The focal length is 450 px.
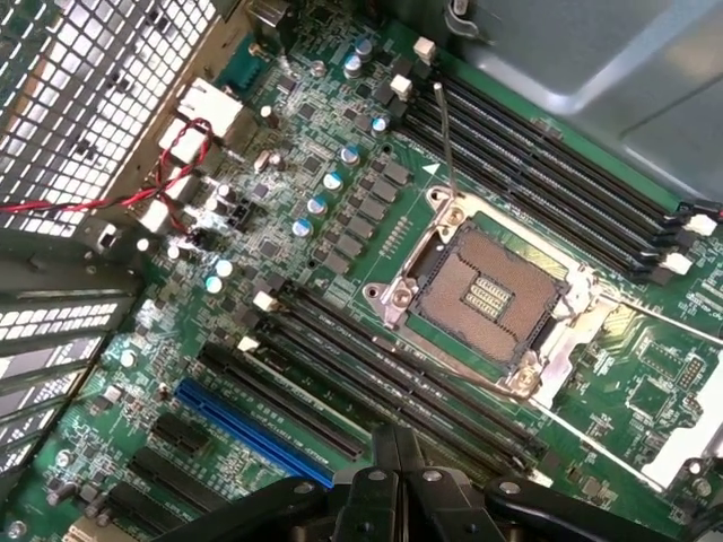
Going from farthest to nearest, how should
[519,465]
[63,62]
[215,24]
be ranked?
[519,465] > [215,24] > [63,62]

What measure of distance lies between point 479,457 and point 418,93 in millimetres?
173

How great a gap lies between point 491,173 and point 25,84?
0.180m

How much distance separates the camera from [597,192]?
0.691ft

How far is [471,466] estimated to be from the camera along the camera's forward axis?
0.210 meters

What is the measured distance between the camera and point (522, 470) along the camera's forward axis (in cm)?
20.3

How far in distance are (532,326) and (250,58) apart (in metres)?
0.186

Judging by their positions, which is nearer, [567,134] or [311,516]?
[311,516]

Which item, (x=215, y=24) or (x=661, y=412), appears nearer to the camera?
(x=215, y=24)

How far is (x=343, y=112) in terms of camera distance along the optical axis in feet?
0.713

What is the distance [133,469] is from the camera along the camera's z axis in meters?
0.206

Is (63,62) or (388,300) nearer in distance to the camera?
(63,62)

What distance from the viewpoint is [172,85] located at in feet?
0.598

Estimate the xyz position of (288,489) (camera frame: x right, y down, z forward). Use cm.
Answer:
(-1.6, 4.7, 9.7)

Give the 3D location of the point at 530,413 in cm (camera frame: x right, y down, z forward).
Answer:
(8.2, 6.6, 21.3)

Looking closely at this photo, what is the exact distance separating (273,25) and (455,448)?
210 millimetres

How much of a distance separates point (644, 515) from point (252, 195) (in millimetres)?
244

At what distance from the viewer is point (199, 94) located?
0.189m

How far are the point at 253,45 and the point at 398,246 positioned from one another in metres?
0.119

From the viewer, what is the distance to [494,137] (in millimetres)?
210

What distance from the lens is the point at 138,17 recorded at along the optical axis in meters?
0.147

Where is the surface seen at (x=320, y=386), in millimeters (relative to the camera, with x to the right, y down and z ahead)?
(-19, 52, 210)

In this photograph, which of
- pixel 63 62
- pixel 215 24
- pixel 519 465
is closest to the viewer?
pixel 63 62
